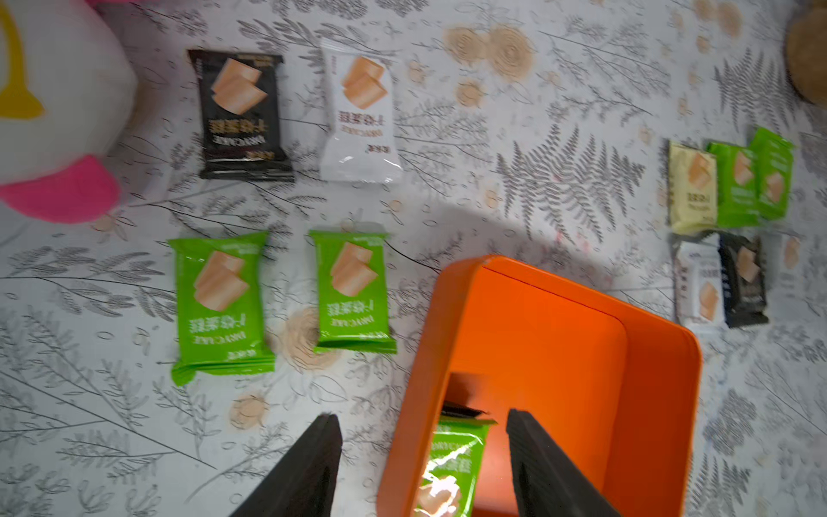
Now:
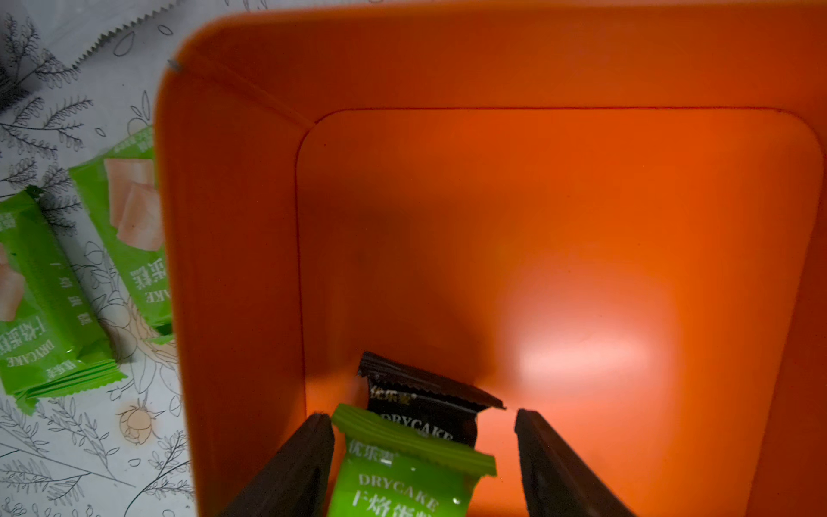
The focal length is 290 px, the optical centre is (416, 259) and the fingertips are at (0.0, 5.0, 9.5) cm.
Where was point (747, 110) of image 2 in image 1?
[606, 314]
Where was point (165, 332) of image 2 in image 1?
[321, 345]
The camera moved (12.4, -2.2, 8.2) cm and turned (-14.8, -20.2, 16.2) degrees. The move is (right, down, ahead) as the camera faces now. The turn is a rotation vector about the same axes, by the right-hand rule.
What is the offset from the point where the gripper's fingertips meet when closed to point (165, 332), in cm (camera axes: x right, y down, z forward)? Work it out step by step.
Same point in image 1: (321, 345)
Lens distortion: small
Without the rotation = (321, 345) rotated by (14.8, 20.2, -16.2) degrees = (443, 273)
Parallax in x = 443 − 165 = 278 px
Pixels from centre = 443 − 416 = 27 px
Depth = (focal length × move right − pixels from centre × move ahead) ÷ parallax = (290 × 12.4 − 27 × 8.2) ÷ 278 = (3596 − 221.4) ÷ 278 = 3374.6 ÷ 278 = 12.1 cm
Right of the camera ≈ -10.5 cm
Down from the camera ≈ 2.9 cm
From the fingertips = (right, down, depth) − fingertips = (-10.5, 2.9, 12.1) − (0.0, 5.0, 9.5) = (-10.5, -2.1, 2.6) cm
Would closing now pinch that exact spot? no
